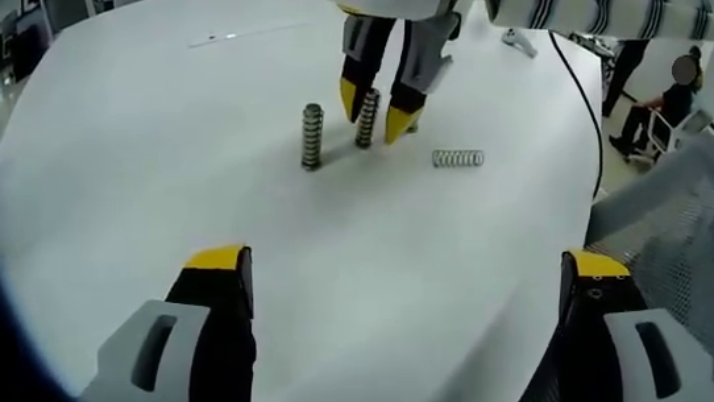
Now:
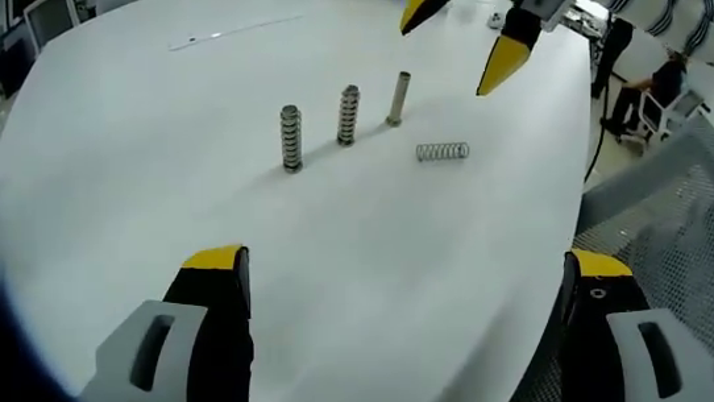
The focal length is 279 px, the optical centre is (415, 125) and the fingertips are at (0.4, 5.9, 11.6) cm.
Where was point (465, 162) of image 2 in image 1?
[479, 170]
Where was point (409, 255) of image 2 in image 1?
[421, 256]
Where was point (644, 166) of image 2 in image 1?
[651, 179]
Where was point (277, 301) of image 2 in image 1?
[281, 297]
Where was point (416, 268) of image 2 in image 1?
[428, 269]
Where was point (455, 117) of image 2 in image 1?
[472, 126]
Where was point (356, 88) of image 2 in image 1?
[377, 92]
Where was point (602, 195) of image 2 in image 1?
[610, 207]
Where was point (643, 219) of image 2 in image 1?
[650, 230]
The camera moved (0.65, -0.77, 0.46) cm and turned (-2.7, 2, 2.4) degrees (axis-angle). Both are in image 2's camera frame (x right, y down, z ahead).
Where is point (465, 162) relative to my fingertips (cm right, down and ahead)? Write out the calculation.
Match in image 1: (479, 170)
Lens distortion: small
With the camera's turn undone = (479, 170) rotated by (2.7, -2, -2.4) degrees = (470, 154)
Shift in y = 154 − 162 = -8 px, too small to triangulate
Depth by eye ≈ 27.4 cm
Right of the camera ≈ 5.1 cm
Down from the camera ≈ 3.8 cm
Offset = (right, down, depth) − fingertips = (5.1, 3.8, 27.4) − (0.4, 5.9, 11.6) = (4.7, -2.1, 15.8) cm
Between the fingers? no
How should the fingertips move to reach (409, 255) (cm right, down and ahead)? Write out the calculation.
Match in image 1: (421, 256)
Lens distortion: small
With the camera's turn undone = (421, 256) rotated by (2.7, -2, -2.4) degrees = (416, 240)
Shift in y = 240 − 255 = -15 px
Pixels from centre = 240 − 125 = 115 px
Depth = (focal length × move down − pixels from centre × move ahead) / shift = (279 × (-0.77) − 115 × 0.46) / (-15) = (-214.83 − 52.9) / (-15) = -267.73 / (-15) = 17.8 cm
Right of the camera ≈ -0.4 cm
Down from the camera ≈ 8.9 cm
Offset = (right, down, depth) − fingertips = (-0.4, 8.9, 17.8) − (0.4, 5.9, 11.6) = (-0.8, 3.0, 6.2) cm
Between the fingers? no
